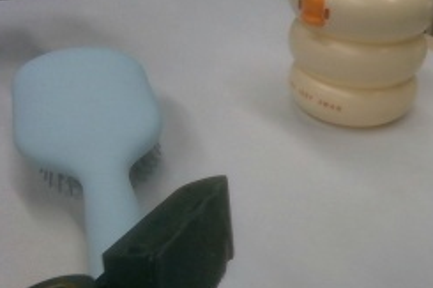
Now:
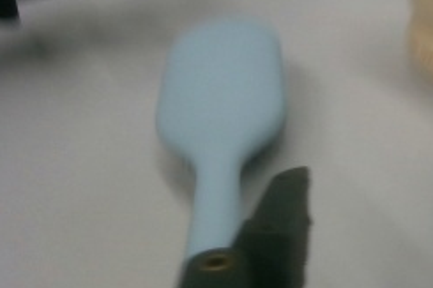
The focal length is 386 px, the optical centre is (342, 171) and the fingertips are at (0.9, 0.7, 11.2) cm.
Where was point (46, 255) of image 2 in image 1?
out of view
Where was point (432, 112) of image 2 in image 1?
[306, 145]
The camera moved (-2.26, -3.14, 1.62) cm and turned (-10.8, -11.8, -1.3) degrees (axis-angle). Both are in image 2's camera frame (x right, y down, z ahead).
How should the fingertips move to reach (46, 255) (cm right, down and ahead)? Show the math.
In image 1: out of view, so can't triangulate
Depth by eye ≈ 17.1 cm
Right of the camera ≈ -13.3 cm
Down from the camera ≈ 3.8 cm
From the fingertips = (right, down, depth) - fingertips = (-13.3, 3.8, 17.1) - (0.9, 0.7, 11.2) = (-14.2, 3.1, 5.9) cm
Is that point where the fingertips would close? no
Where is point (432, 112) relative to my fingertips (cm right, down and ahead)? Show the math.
In image 1: (306, 145)
Lens distortion: small
With the camera's turn undone = (306, 145) rotated by (10.8, 11.8, 1.3) degrees = (388, 70)
Disparity in x = 388 - 432 = -44 px
Pixels from centre = 388 - 342 = 46 px
Depth = (focal length * move right - pixels from centre * move ahead) / disparity = (386 * (-2.26) - 46 * 1.62) / (-44) = (-872.36 - 74.52) / (-44) = -946.88 / (-44) = 21.5 cm
Right of the camera = (x - centre x) * depth / focal length = (432 - 342) * 21.5 / 386 = 5.0 cm
Down from the camera = (y - centre y) * depth / focal length = (112 - 171) * 21.5 / 386 = -3.3 cm
From the fingertips = (right, down, depth) - fingertips = (5.0, -3.3, 21.5) - (0.9, 0.7, 11.2) = (4.1, -4.0, 10.3) cm
Is that point where the fingertips would close? no
